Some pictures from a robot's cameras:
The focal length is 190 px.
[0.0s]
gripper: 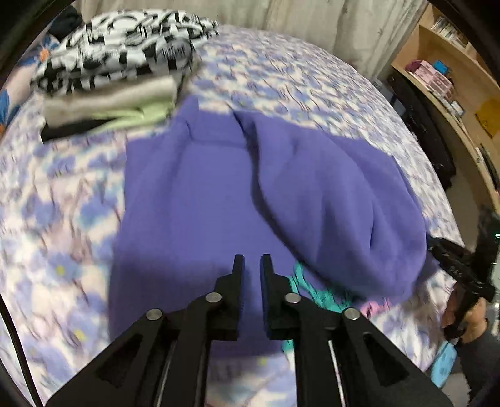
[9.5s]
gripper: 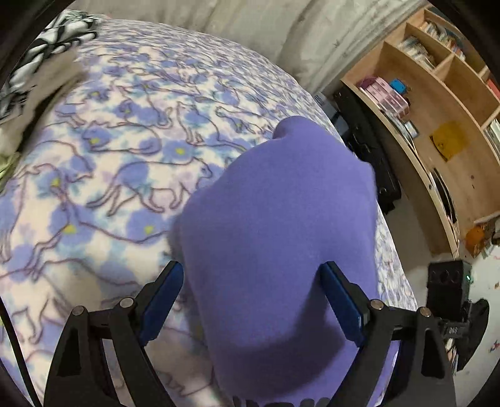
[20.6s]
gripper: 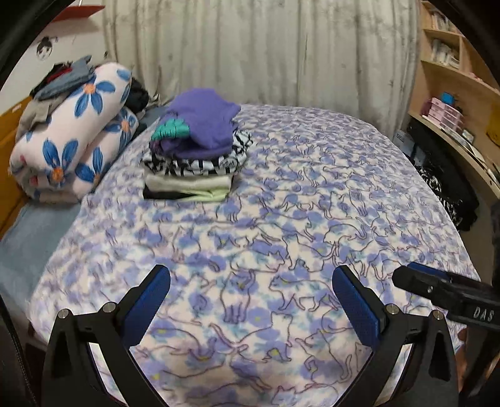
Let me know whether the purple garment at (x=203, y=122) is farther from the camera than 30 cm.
Yep.
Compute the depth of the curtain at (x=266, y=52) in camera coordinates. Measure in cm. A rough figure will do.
102
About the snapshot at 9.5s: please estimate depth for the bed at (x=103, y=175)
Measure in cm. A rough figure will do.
17
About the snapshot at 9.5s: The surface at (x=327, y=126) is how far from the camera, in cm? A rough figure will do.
71
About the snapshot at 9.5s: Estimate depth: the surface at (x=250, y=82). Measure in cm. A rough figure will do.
49
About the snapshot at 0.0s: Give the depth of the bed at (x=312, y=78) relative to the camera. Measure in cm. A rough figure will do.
48
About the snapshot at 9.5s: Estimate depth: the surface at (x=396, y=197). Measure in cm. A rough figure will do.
87
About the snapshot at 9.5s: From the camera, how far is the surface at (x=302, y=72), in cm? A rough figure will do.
94
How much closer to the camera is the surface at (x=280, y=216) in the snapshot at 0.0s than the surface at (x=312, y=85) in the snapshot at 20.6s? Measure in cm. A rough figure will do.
98
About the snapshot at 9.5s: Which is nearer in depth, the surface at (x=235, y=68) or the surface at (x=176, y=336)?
surface at (x=176, y=336)
